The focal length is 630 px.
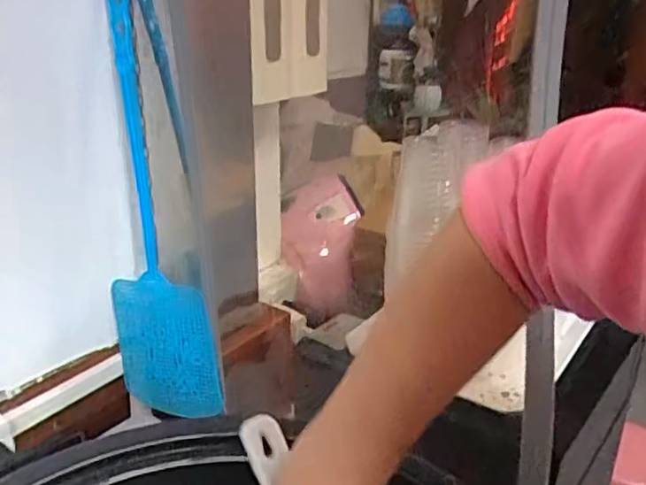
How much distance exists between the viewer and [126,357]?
77.8 cm

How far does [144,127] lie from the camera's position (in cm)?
72.0

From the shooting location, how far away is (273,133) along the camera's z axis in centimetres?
110.2

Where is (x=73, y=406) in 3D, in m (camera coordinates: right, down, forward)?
(-0.297, 0.195, 0.750)

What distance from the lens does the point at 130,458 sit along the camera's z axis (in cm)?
41.9

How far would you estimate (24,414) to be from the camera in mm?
700

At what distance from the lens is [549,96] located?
0.54 meters

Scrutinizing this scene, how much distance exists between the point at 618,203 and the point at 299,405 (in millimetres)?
674

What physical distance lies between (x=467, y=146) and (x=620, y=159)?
0.38 metres

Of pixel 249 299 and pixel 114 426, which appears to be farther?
pixel 249 299

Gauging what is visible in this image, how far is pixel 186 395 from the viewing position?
2.479 ft

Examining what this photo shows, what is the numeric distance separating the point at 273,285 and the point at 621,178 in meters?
0.73

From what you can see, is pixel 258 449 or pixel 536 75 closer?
pixel 258 449

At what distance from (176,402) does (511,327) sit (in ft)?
1.63

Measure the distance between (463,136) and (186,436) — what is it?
1.398 feet

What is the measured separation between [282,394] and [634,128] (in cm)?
67.0

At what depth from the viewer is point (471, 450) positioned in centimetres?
60.9

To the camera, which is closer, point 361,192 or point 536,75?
point 536,75

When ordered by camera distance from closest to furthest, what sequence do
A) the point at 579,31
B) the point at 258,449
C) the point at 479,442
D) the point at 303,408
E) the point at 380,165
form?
the point at 258,449 < the point at 579,31 < the point at 479,442 < the point at 303,408 < the point at 380,165

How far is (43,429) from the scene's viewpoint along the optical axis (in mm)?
728

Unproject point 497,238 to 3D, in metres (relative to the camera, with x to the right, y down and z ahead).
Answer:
(0.103, -0.002, 0.373)

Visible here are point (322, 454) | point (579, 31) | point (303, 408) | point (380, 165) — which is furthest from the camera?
point (380, 165)

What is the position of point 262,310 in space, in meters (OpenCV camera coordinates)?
(-0.087, 0.097, 0.905)
